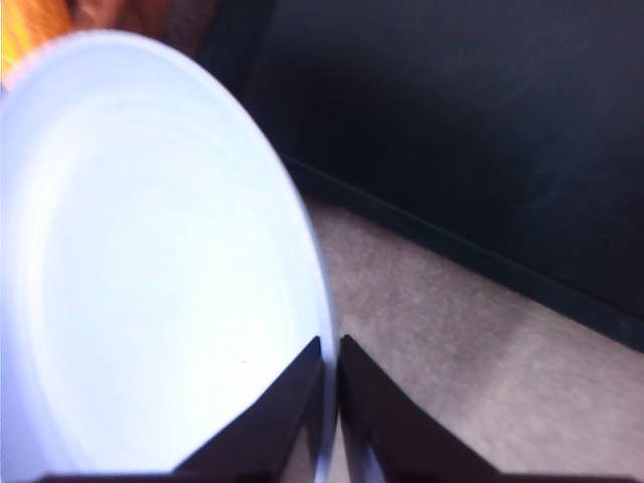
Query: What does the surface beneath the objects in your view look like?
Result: A plain greyish-brown surface
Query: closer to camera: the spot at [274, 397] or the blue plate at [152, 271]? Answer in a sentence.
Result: Of the two, the spot at [274, 397] and the blue plate at [152, 271], the one nearest the camera is the spot at [274, 397].
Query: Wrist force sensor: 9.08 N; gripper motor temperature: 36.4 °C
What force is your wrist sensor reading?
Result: 9.08 N
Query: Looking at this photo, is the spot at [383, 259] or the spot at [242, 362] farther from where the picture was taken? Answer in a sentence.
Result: Comparing how far the spot at [383, 259] and the spot at [242, 362] are from the camera, the farther is the spot at [383, 259].
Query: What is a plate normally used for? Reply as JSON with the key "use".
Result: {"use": "holding or serving food"}
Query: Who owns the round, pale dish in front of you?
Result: I can't tell from the photo who owns it.
